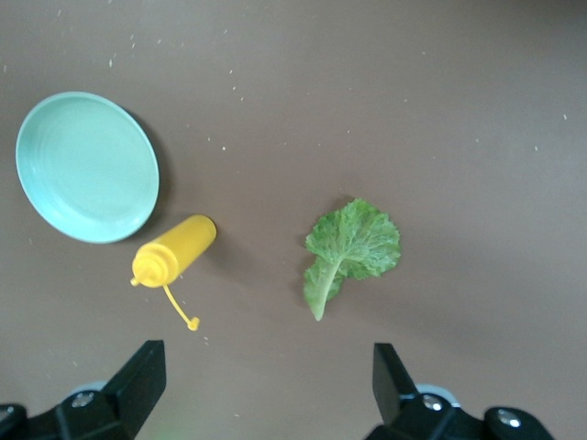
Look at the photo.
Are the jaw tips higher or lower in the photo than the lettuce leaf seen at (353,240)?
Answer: lower
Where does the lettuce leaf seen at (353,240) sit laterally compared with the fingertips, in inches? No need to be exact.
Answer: right by 4
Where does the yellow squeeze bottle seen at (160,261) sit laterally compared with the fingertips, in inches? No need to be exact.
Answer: left by 5
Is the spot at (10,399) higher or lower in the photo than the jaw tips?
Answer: lower
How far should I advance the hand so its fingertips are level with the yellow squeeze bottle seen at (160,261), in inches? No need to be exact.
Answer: 8
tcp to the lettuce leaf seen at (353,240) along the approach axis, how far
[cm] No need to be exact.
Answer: 31
